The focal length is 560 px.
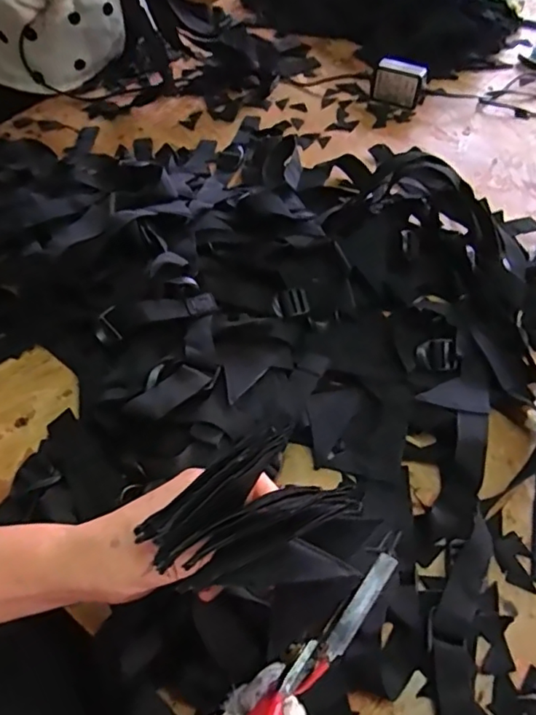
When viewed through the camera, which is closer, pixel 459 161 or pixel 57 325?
pixel 57 325

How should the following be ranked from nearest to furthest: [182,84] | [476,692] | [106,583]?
[106,583] < [476,692] < [182,84]

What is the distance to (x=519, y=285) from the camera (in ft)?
1.772

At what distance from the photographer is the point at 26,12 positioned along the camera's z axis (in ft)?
2.234

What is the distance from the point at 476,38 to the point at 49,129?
0.633 meters

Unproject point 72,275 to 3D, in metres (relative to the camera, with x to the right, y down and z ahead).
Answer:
(-0.190, -0.079, 0.539)

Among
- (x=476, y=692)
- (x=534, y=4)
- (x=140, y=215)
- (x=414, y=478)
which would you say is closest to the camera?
(x=476, y=692)

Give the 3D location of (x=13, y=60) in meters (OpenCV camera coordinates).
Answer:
(-0.364, -0.425, 0.795)

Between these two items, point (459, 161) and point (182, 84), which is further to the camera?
point (182, 84)

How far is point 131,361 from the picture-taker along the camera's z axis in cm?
49.9

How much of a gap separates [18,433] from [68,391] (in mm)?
57

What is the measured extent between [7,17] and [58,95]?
4.26 inches

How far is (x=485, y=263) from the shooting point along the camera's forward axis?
0.540 metres

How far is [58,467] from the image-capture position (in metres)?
0.466

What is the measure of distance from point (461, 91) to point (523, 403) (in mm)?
524

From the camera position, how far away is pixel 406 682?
0.387 metres

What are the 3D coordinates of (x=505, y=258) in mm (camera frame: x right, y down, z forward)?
(234, -98, 547)

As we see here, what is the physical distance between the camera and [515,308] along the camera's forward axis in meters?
0.540

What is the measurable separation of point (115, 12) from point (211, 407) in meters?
0.641

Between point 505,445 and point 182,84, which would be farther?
point 182,84

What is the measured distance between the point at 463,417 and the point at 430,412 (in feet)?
0.095

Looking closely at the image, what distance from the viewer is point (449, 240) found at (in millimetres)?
597

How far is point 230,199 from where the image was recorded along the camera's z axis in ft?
2.040
